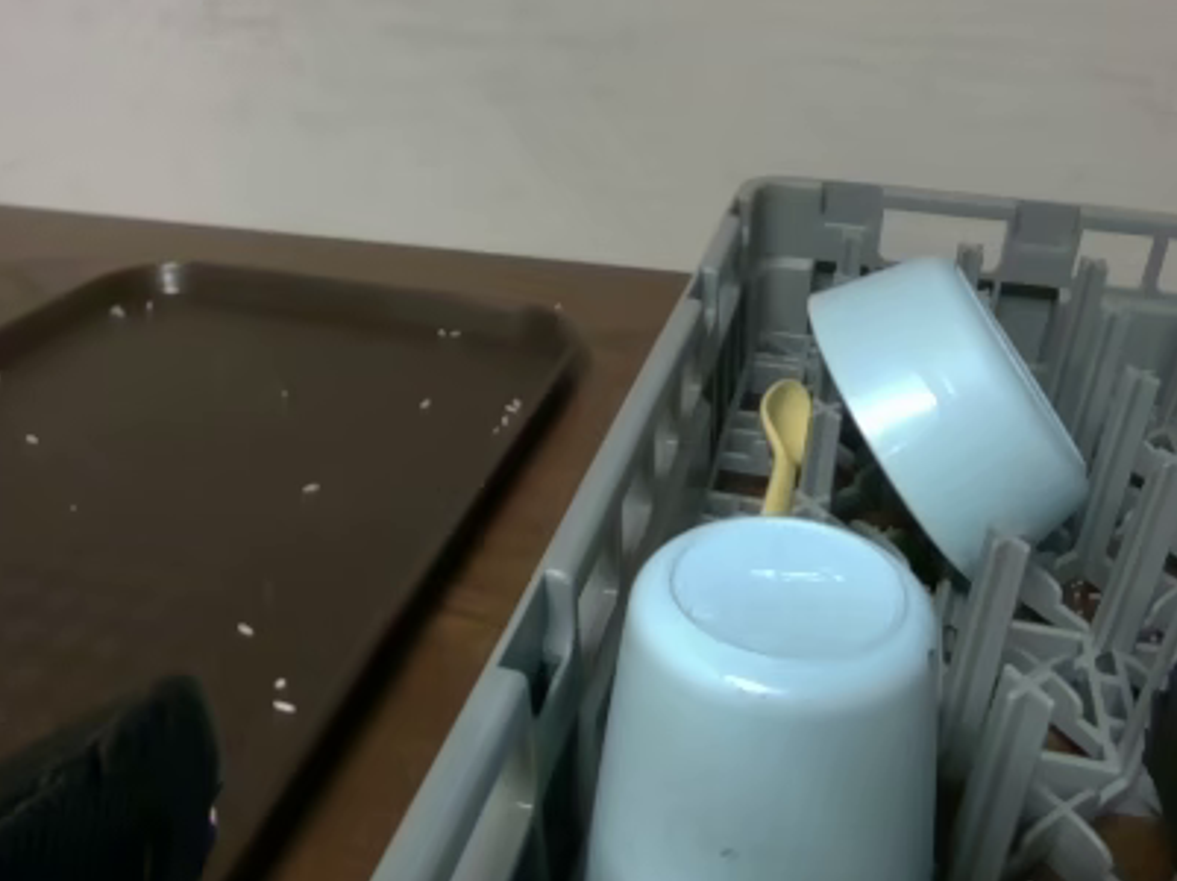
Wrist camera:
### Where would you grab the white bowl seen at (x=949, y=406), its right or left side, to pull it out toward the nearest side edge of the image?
Right.

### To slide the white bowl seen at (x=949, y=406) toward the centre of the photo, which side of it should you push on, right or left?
Right.

